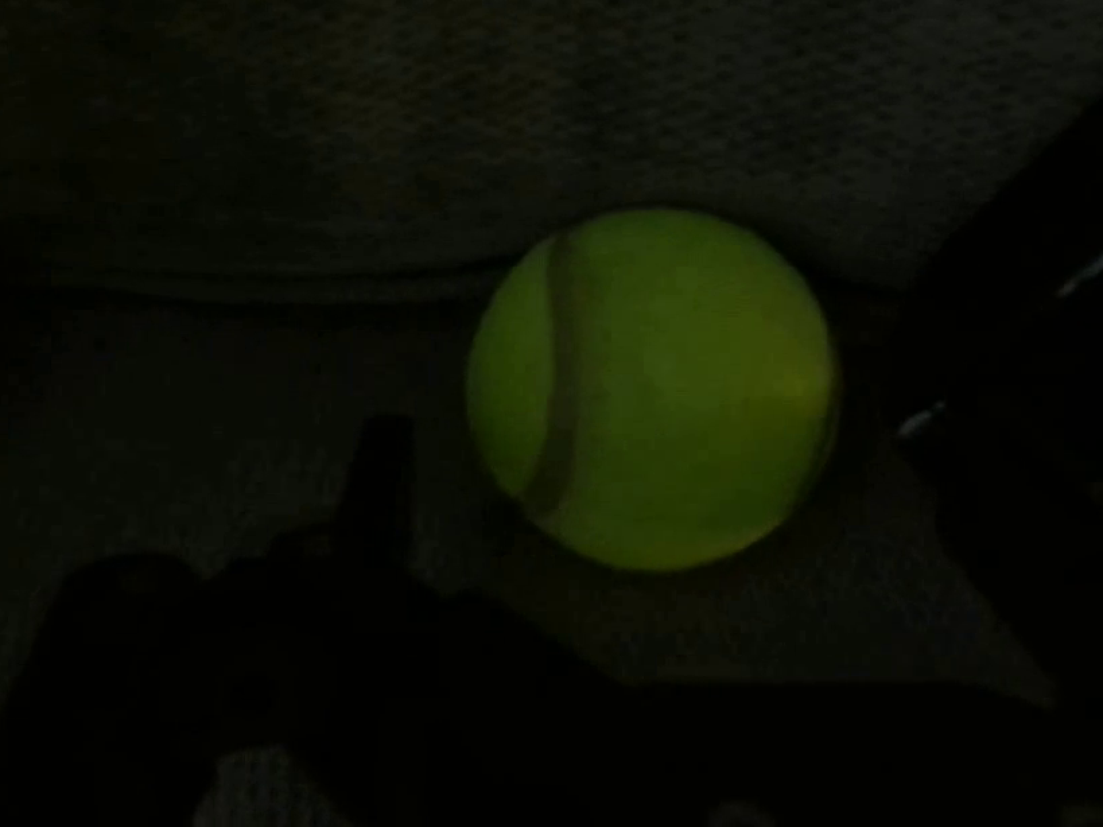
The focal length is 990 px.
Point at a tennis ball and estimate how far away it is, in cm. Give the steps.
Position in the image: (652, 387)
Edges: (474, 439), (830, 340)
Span in the image = √((830 − 474)² + (439 − 340)²) = 370 px
True span ≈ 5.8 cm
Distance = focal length × true span ÷ span in the image = 990 × 5.8 ÷ 370 = 15.5 cm
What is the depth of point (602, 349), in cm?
14.7
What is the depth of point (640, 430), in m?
0.146
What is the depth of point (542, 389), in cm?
15.0
